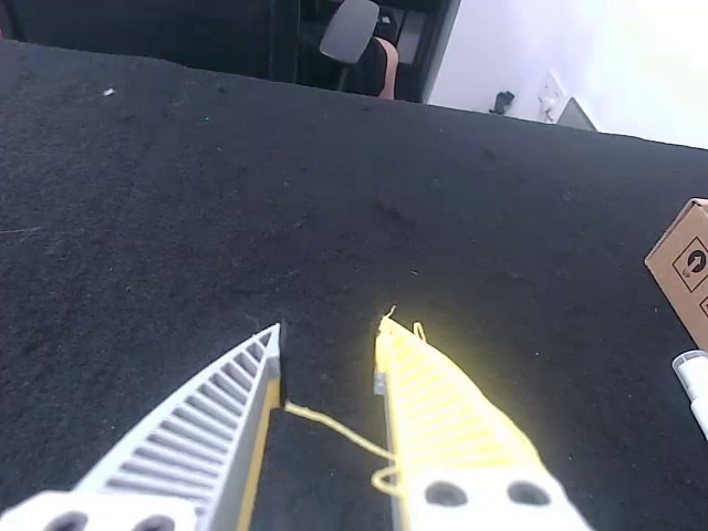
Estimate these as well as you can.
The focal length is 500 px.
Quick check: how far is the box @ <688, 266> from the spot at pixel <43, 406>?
34.4 centimeters.
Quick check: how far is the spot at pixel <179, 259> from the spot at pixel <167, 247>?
1.1 centimeters.
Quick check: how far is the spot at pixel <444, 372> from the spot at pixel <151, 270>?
19.0 centimeters.
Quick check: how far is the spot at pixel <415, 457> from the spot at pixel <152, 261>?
20.7 centimeters.
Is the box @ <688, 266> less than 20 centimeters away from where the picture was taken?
No.
